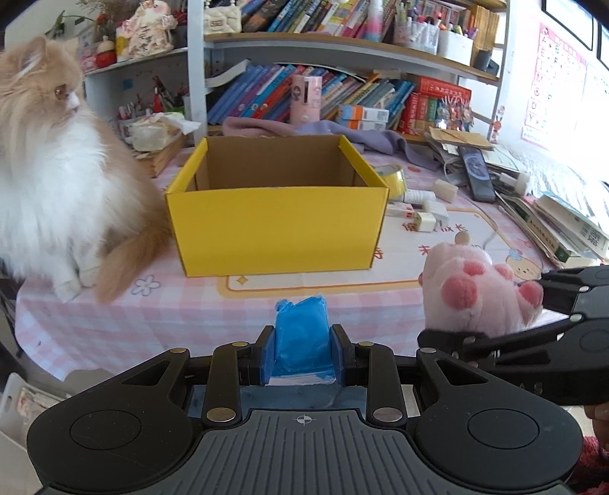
Say the depth of the surface at <166, 319>. Measure in centimeters. Answer in a sentence.
=> The surface at <166, 319> sits about 30.6 cm away.
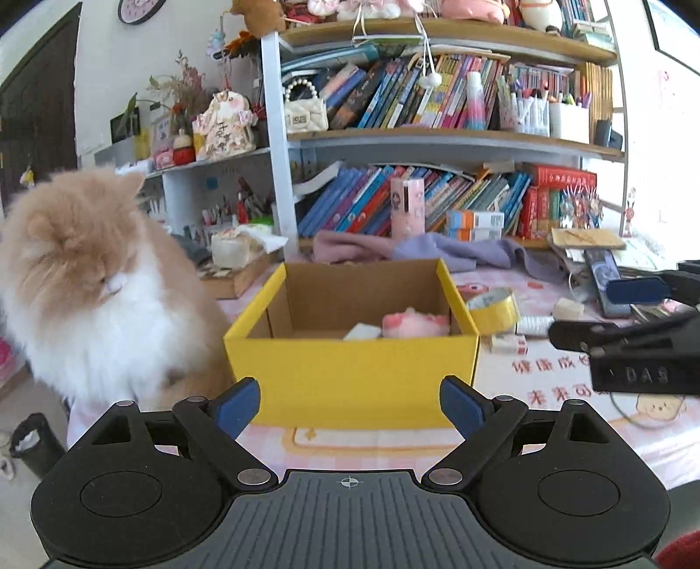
Say the depth of the surface at <174, 156>. Measure in centimeters. Answer in a sentence.
=> The surface at <174, 156> sits about 80.6 cm away.
